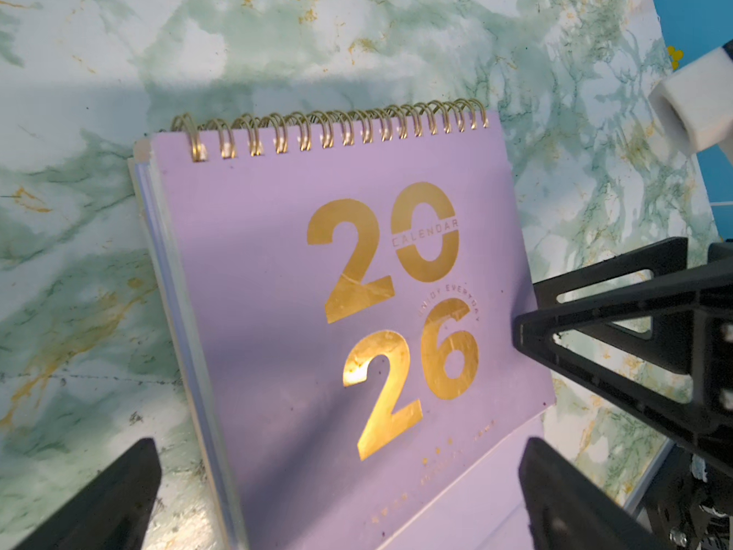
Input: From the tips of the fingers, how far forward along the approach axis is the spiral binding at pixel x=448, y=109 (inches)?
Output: That'd be 4.2 in.
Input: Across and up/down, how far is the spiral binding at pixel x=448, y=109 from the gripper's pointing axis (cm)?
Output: Shift 5.0 cm right and 6.6 cm up.
